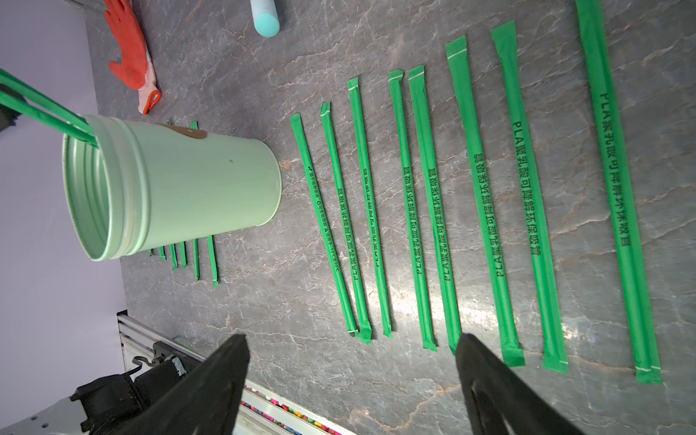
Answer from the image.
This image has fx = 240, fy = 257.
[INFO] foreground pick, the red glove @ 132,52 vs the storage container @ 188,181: storage container
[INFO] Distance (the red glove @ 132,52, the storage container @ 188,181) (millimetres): 404
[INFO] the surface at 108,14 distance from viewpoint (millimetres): 446
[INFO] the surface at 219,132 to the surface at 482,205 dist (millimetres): 342
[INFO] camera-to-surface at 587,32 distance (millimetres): 152
